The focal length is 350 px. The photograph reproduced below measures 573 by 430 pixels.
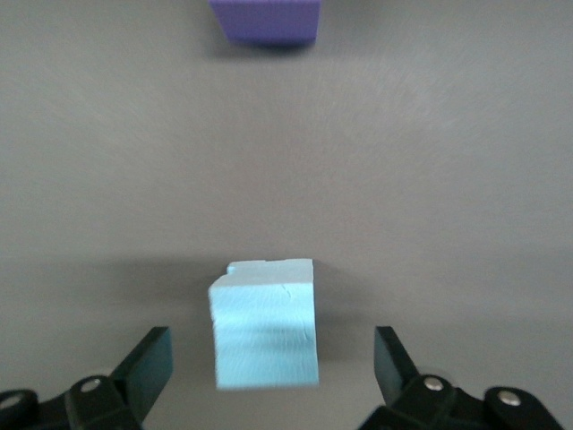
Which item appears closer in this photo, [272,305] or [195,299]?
[272,305]

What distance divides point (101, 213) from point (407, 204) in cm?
22.0

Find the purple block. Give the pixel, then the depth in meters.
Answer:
(265,20), 0.207 meters

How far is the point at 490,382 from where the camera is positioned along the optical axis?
0.848ft

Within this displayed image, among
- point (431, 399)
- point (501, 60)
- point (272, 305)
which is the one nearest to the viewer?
point (431, 399)

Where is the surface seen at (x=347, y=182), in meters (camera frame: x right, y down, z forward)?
(0.042, -0.024, 0.245)

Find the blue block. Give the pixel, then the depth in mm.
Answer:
(263,328), 183 mm

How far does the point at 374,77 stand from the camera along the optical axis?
0.238 meters

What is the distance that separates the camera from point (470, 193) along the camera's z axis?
0.804 ft

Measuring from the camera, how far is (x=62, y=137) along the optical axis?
0.245 meters

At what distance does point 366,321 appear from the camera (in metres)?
0.255

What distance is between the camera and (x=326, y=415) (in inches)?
10.34

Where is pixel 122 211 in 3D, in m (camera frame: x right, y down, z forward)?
(-0.120, -0.003, 0.249)

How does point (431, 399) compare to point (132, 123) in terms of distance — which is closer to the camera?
point (431, 399)

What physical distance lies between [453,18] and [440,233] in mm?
148

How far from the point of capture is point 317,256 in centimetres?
25.1

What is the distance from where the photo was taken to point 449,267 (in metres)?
0.250

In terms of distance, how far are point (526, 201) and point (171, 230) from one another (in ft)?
0.839

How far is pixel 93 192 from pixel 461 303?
280 mm
